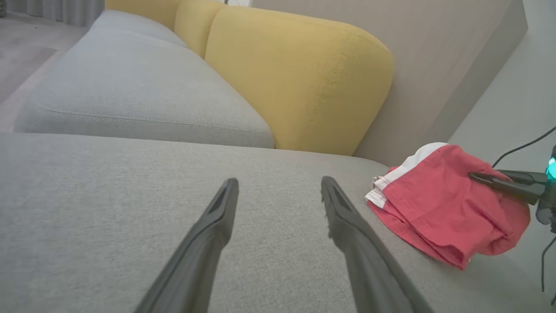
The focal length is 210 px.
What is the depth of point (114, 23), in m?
1.197
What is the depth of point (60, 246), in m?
0.144
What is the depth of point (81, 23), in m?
2.406
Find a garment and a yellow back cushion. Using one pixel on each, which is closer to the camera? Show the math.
Garment: pixel (439, 209), depth ~ 29.5 cm
Yellow back cushion: pixel (300, 74), depth ~ 62.2 cm
Compare the depths: 29.5 < 62.2
Closer to the camera: garment
